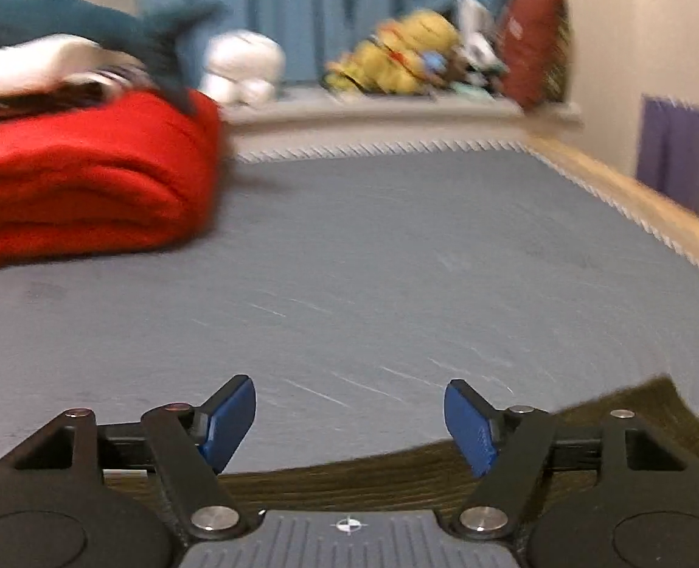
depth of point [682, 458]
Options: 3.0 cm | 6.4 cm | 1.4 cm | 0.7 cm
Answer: 6.4 cm
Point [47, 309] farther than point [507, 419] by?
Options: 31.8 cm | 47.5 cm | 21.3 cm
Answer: 47.5 cm
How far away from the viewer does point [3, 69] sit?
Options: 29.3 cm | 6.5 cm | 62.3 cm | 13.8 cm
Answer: 62.3 cm
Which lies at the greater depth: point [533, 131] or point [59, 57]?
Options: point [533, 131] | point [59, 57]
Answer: point [533, 131]
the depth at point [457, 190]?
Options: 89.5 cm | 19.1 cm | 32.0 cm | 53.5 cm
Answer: 89.5 cm
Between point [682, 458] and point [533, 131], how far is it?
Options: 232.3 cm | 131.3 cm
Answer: 131.3 cm
